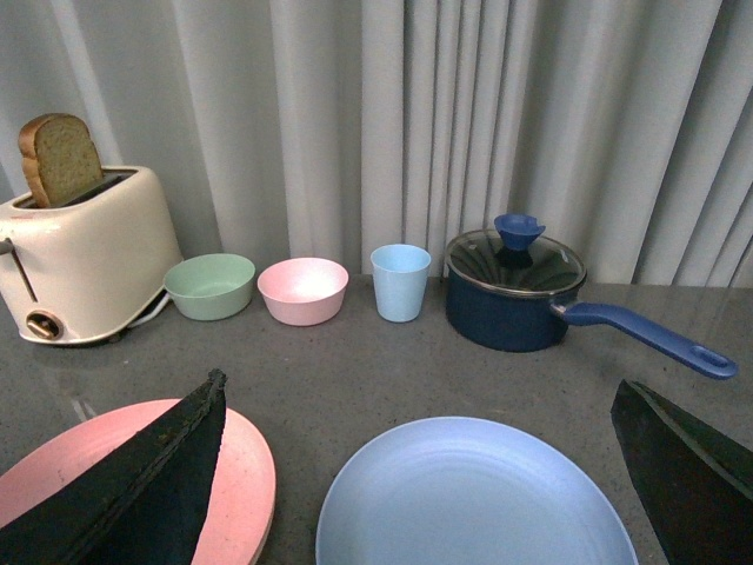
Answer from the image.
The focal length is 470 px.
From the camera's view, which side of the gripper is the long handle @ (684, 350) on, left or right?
right

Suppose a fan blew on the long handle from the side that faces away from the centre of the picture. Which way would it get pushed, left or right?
left

